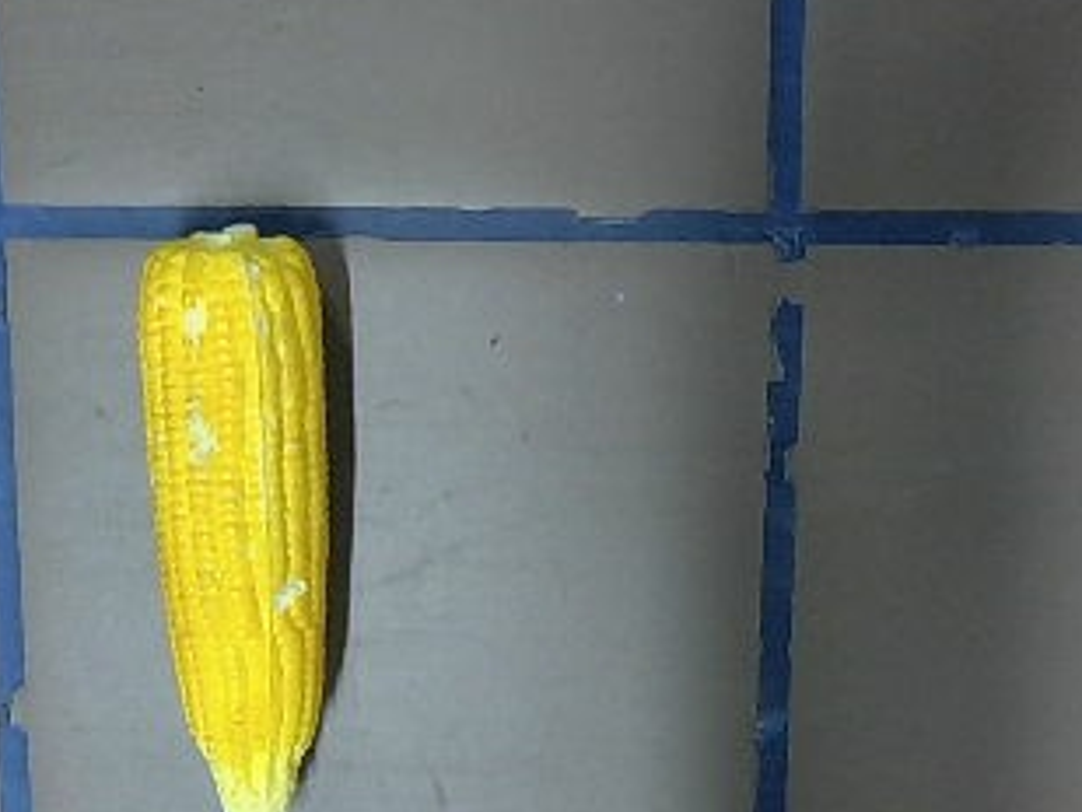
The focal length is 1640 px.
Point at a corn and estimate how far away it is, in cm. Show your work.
Location: (236, 537)
Edge pixels: (156, 539), (331, 532)
Apparent size = √((331 − 156)² + (539 − 532)²) = 175 px
Real size ≈ 4.2 cm
Depth = focal length × real size / apparent size = 1640 × 4.2 / 175 = 39.4 cm
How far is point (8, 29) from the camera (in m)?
0.41
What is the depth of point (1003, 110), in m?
0.41
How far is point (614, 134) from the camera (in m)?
0.41
